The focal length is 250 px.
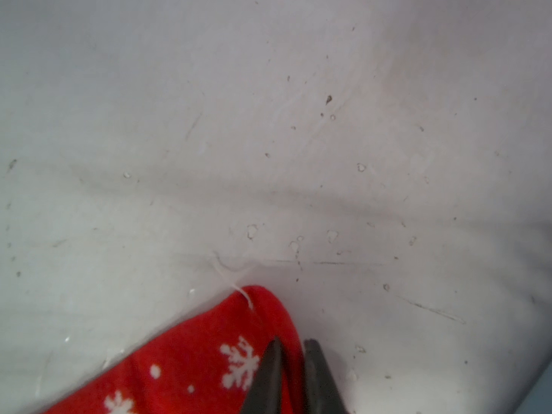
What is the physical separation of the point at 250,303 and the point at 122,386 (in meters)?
0.055

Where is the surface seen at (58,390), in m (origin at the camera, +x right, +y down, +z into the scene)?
(-0.082, 0.066, 0.103)

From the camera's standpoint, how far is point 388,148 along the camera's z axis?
4.20 inches

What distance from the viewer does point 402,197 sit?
4.16 inches

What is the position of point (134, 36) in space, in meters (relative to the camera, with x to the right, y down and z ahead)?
(-0.056, -0.064, 0.109)

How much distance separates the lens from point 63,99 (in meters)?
0.108

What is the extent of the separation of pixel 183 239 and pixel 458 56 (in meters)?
0.141

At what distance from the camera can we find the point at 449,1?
0.110 m

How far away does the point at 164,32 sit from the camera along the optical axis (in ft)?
0.358

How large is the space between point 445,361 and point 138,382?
125mm

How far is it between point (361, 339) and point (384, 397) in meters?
0.025

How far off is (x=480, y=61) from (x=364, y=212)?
8.4 cm

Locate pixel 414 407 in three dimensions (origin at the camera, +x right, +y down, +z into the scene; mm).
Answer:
(59, 79, 102)

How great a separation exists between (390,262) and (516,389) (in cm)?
7.7

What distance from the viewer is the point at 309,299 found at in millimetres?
104

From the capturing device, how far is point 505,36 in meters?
0.109

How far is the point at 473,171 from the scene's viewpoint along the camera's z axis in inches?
4.17

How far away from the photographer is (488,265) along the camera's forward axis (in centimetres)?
10.4
